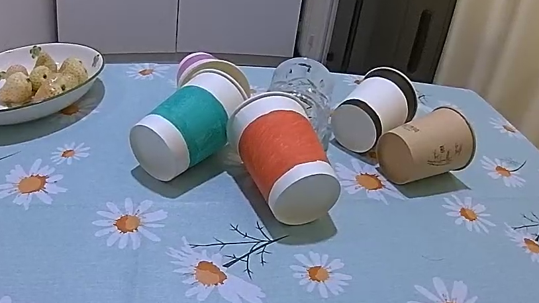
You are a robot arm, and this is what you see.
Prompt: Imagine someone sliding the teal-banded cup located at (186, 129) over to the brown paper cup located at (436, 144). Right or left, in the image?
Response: right

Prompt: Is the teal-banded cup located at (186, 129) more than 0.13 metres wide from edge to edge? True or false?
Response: false

